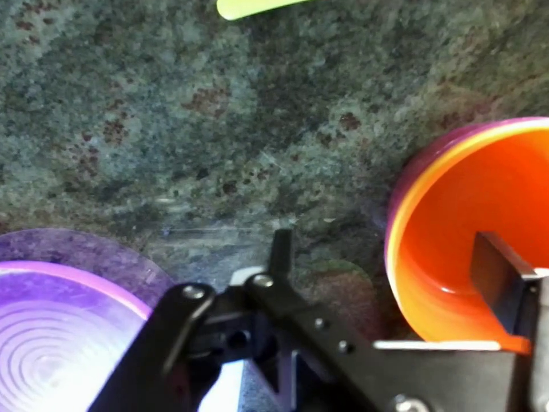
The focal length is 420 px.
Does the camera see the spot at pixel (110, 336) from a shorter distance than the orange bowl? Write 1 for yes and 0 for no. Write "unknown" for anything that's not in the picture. 0
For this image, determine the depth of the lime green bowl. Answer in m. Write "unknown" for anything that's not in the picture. unknown
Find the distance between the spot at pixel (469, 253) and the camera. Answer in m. 0.239 metres
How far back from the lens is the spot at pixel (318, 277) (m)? 0.259 metres
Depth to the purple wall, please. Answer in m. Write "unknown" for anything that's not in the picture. unknown
